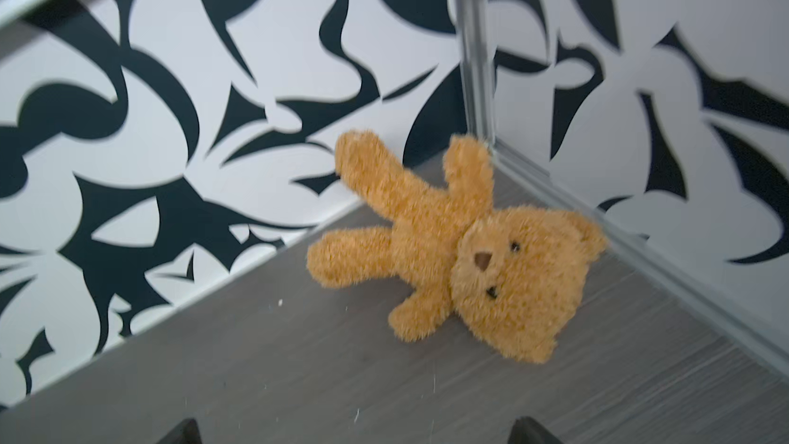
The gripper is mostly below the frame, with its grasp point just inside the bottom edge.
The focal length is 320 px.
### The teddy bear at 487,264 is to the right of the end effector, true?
Yes

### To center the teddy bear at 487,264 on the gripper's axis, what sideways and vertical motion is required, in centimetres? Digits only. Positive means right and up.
[12.0, -5.0]

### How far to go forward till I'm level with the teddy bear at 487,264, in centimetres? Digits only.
18.9

